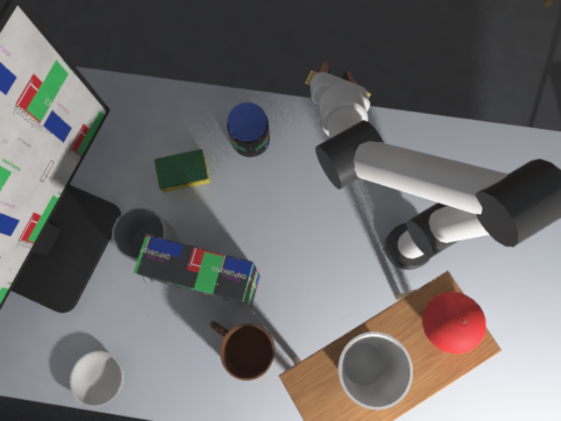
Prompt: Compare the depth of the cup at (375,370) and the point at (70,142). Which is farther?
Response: The point at (70,142).

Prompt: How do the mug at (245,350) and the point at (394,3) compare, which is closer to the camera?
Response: The mug at (245,350).

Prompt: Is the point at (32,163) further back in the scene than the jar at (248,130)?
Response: No.

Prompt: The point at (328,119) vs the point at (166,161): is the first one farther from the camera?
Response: No.

